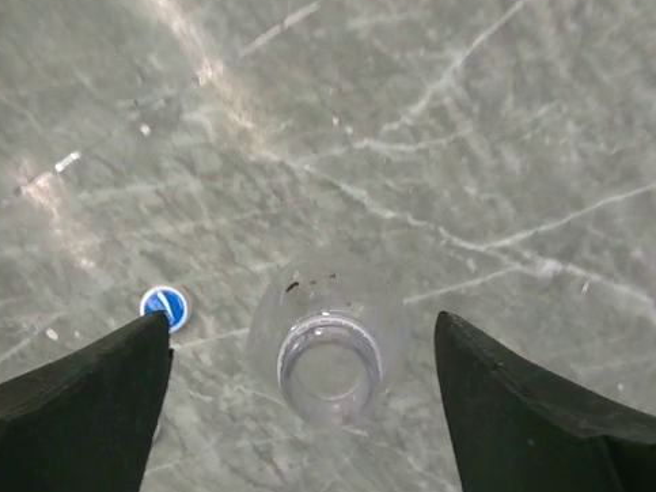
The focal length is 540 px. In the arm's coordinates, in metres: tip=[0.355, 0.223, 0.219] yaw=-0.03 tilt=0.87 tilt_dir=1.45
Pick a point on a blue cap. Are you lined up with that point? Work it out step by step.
Blue cap: pixel (166, 299)
Where the gripper would land if it went straight down: (283, 285)
Offset right in the image ≈ -0.073 m
Offset up in the image ≈ -0.007 m
Image right, in the arm's axes = (cos(yaw), sin(yaw)) = (cos(-0.03), sin(-0.03)) = (1.000, -0.030)
Image up, in the arm's axes = (-sin(yaw), cos(yaw)) = (0.030, 1.000)
Move = offset right * image right + offset up * image up = -0.073 * (1.000, -0.030) + (-0.007) * (0.030, 1.000) = (-0.073, -0.005) m
New position = tip + move = (0.355, 0.223) + (-0.073, -0.005) = (0.282, 0.218) m
Length of the move = sqrt((-0.073)^2 + (-0.005)^2) = 0.073 m
Lined up (within 0.02 m)? 0.073 >= 0.02, so no
